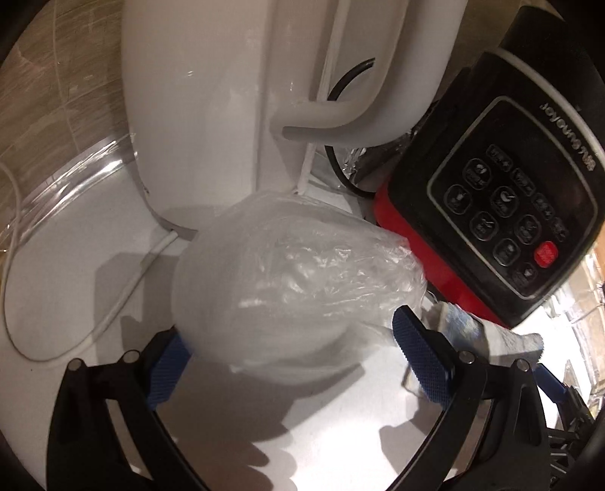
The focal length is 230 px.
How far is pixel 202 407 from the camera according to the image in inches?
4.02

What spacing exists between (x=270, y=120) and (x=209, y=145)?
0.03 m

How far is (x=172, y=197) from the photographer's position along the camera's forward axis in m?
0.13

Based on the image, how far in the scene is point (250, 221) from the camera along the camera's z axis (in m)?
0.10

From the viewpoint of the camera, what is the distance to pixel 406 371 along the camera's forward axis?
13.4 centimetres

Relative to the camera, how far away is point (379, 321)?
114 millimetres

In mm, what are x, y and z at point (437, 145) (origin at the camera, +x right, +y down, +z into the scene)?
(96, -69, 129)

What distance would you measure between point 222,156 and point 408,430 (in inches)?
8.10

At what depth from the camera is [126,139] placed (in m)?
0.19

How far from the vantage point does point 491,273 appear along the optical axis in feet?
0.40

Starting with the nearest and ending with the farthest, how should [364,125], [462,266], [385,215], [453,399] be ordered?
[453,399], [364,125], [462,266], [385,215]

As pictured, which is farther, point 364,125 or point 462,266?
point 462,266

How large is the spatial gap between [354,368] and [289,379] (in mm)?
42

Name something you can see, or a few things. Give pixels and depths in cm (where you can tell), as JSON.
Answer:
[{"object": "plastic bag", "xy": [287, 280], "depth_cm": 9.4}, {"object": "white kettle", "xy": [212, 113], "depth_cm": 8.9}, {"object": "white countertop", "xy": [68, 302]}]

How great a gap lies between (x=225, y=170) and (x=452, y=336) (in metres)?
0.18

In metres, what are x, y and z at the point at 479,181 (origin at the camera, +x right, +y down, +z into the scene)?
(0.116, -0.041, 0.111)

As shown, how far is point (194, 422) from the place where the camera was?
0.311 ft

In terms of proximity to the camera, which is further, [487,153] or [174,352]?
[487,153]
